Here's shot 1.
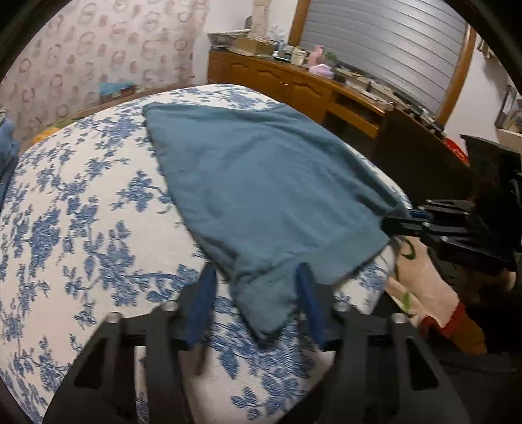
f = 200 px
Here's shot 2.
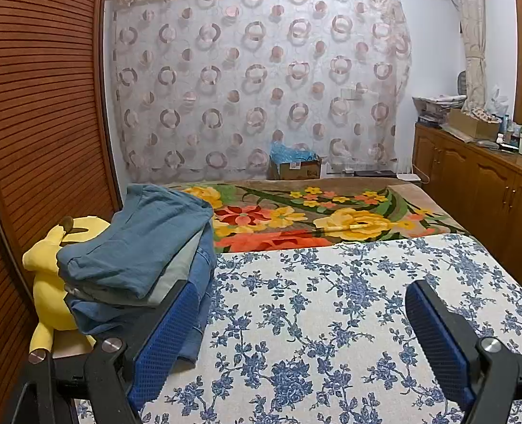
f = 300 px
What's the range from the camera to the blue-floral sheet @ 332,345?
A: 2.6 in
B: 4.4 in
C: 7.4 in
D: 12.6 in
D: 12.6 in
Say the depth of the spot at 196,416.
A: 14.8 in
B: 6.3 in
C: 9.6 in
C: 9.6 in
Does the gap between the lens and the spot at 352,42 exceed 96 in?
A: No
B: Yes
A: No
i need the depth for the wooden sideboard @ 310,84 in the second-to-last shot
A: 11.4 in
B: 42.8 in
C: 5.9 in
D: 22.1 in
B: 42.8 in
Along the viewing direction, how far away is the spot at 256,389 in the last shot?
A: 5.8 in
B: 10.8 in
B: 10.8 in
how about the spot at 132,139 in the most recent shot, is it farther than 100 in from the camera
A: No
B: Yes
A: No
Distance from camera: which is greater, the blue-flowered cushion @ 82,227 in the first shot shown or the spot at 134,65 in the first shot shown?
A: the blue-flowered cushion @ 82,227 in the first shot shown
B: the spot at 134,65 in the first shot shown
B: the spot at 134,65 in the first shot shown
